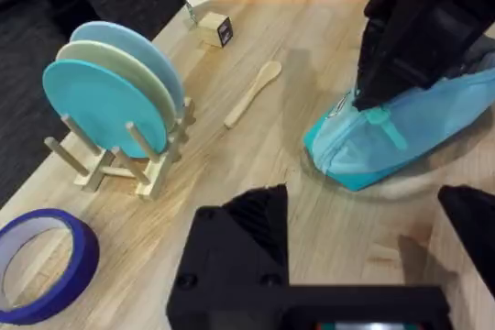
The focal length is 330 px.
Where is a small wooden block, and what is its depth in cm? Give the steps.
Pixel: (216, 27)
Edges: (200, 29), (232, 29)
Apparent span = 232 - 200 = 32 px
Physical span ≈ 4.2 cm
Depth = focal length × physical span / apparent span = 330 × 4.2 / 32 = 43.3 cm
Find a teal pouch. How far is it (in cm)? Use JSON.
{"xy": [411, 119], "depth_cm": 27.6}
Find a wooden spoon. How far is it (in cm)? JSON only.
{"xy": [267, 73], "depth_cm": 40.9}
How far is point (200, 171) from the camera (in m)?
0.347
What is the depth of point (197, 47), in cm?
45.1
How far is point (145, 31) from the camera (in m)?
1.918
